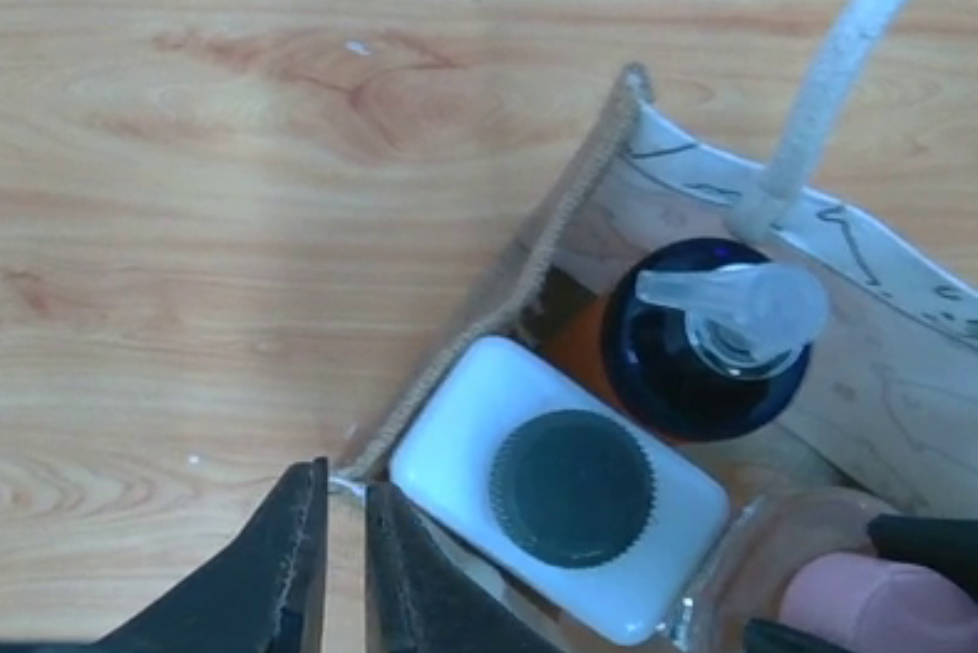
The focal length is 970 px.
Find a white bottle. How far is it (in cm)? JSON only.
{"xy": [517, 460], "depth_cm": 21.3}
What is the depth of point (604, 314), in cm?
26.5
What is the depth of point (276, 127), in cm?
40.5
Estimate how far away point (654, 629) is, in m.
0.226
